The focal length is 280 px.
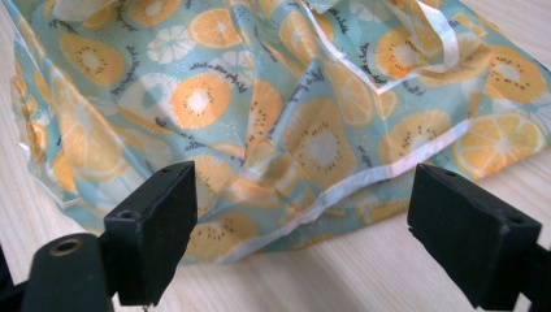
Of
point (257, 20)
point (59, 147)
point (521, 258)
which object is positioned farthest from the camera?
point (257, 20)

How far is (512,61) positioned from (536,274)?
19.1 centimetres

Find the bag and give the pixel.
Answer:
(273, 122)

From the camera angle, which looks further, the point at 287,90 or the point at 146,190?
the point at 287,90

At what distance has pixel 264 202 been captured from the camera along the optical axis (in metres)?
0.142

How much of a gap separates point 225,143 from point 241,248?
69mm

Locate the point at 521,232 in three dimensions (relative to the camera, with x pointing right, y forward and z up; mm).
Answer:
(54, 62, -17)

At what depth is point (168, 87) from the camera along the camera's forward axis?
0.208 metres

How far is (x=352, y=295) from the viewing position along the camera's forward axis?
5.54 inches

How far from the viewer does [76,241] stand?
0.204ft

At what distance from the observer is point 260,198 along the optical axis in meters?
0.142

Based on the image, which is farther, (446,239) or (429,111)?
(429,111)

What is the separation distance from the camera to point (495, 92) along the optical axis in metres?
0.181

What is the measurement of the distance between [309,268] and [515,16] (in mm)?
260

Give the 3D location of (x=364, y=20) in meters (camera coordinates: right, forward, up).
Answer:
(0.070, 0.222, 0.107)

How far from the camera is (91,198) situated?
0.535 ft

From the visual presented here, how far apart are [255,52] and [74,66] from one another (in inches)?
4.97

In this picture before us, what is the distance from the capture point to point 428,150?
15.7cm
